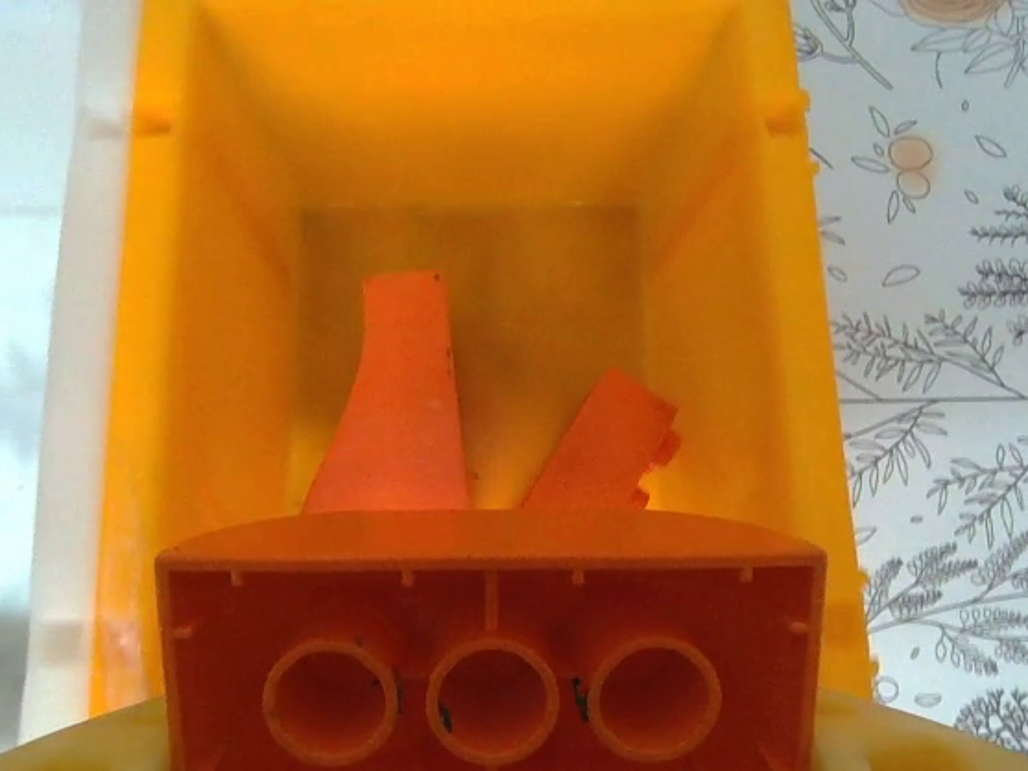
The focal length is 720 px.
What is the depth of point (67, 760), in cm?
7.1
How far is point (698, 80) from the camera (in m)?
0.157
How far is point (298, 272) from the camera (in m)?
0.197
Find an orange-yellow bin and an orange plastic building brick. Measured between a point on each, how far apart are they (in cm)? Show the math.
Orange-yellow bin: at (593, 161), depth ≈ 18.9 cm
Orange plastic building brick: at (449, 683), depth ≈ 7.6 cm
Difference across the image ≈ 10.5 cm
Depth difference = 18.9 - 7.6 = 11.3 cm
Straight-line distance = sqrt(difference across the image^2 + depth difference^2) = sqrt(10.5^2 + 11.3^2) = 15.4 cm
